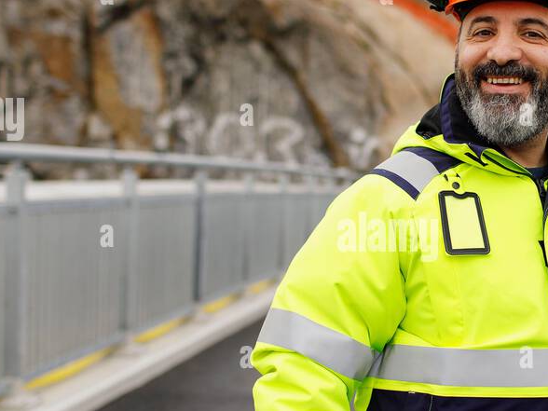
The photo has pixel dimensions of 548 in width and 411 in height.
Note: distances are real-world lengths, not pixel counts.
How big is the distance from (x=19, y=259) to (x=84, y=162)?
1.43 meters

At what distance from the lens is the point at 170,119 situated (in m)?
35.8

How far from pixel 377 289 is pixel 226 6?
34.8 meters

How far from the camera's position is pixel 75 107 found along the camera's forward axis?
3593 cm

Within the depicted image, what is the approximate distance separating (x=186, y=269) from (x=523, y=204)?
327 inches

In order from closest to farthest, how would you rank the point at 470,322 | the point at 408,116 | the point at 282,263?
the point at 470,322
the point at 282,263
the point at 408,116

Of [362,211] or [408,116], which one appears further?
[408,116]

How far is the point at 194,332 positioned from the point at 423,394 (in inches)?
315

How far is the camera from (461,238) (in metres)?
1.99

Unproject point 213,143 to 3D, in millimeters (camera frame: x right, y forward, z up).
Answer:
(-1966, 35346, 2027)

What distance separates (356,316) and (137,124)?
34255 millimetres

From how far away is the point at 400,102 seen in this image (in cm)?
3631

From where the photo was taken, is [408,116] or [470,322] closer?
[470,322]

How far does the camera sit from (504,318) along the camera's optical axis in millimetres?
1978

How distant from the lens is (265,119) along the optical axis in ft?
117

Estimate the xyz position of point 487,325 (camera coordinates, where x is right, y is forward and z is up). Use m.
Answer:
(0.41, 1.98, -0.23)

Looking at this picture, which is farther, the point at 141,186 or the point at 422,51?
the point at 422,51

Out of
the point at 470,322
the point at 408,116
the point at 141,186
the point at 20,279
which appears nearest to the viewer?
the point at 470,322

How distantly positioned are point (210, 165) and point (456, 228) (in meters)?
8.61

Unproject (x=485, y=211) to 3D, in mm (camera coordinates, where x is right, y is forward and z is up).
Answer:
(419, 2051, -10)

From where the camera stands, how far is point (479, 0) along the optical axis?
2235 mm

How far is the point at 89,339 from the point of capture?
778 centimetres

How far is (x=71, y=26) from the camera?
119 feet
